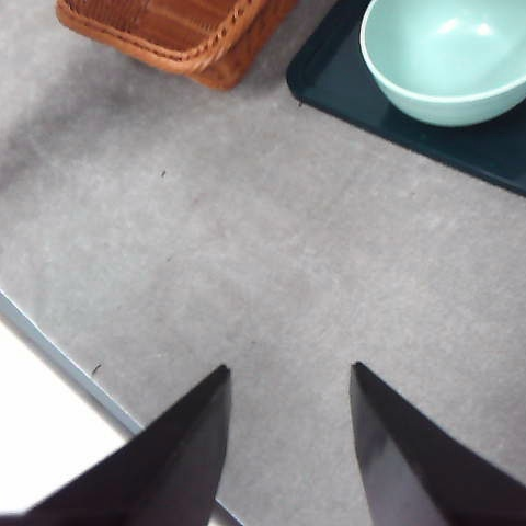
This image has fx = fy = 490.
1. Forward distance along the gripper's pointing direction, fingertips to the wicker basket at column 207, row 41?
Approx. 10.8 inches.
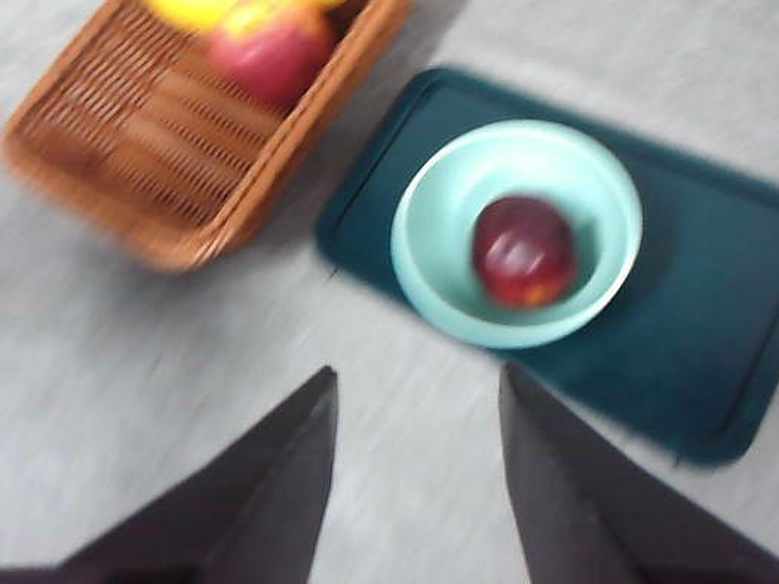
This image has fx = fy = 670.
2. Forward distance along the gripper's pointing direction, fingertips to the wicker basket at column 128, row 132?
Approx. 14.5 inches.
